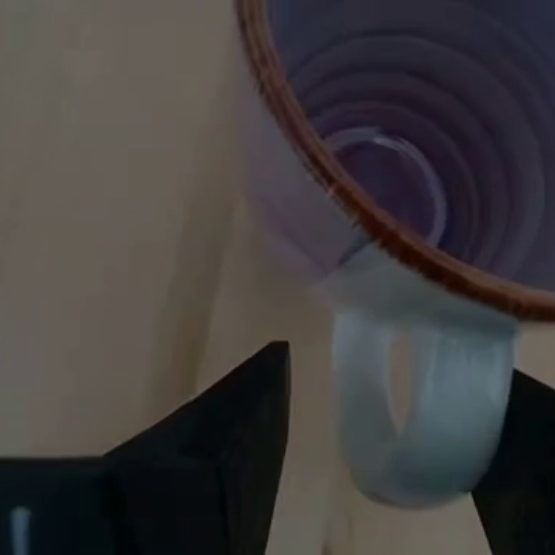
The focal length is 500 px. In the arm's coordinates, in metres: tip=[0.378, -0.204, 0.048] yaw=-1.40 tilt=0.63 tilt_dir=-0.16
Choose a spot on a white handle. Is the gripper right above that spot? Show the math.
White handle: pixel (420, 464)
Where the gripper would land: (375, 369)
Gap right in the picture ≈ -0.005 m, ignoring height (the point only appears right of the landing spot because of the viewpoint)
Gap up in the picture ≈ -0.016 m
Picture right, in the arm's axes = (cos(yaw), sin(yaw)) = (cos(-1.40), sin(-1.40)) = (0.170, -0.985)
Picture up, in the arm's axes = (-sin(yaw), cos(yaw)) = (0.985, 0.170)
Move = gap right × picture right + gap up × picture up = -0.005 × (0.170, -0.985) + (-0.016) × (0.985, 0.170) = (-0.017, 0.002) m
Target = tip + move = (0.378, -0.204) + (-0.017, 0.002) = (0.361, -0.202) m
Distance to move = √((-0.017)² + 0.002²) = 0.017 m
Lined up (within 0.02 m)? 0.017 < 0.02, so yes
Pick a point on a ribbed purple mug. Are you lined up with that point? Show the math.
Ribbed purple mug: pixel (526, 154)
Where the gripper would land: (375, 369)
Gap right in the picture ≈ 0.030 m
Gap up in the picture ≈ 0.046 m
Picture right, in the arm's axes = (cos(yaw), sin(yaw)) = (cos(-1.40), sin(-1.40)) = (0.170, -0.985)
Picture up, in the arm's axes = (-sin(yaw), cos(yaw)) = (0.985, 0.170)
Move = gap right × picture right + gap up × picture up = 0.030 × (0.170, -0.985) + 0.046 × (0.985, 0.170) = (0.050, -0.022) m
Target = tip + move = (0.378, -0.204) + (0.050, -0.022) = (0.428, -0.226) m
Distance to move = √(0.050² + (-0.022)²) = 0.055 m
Lined up (within 0.02 m)? 0.055 ≥ 0.02, so no
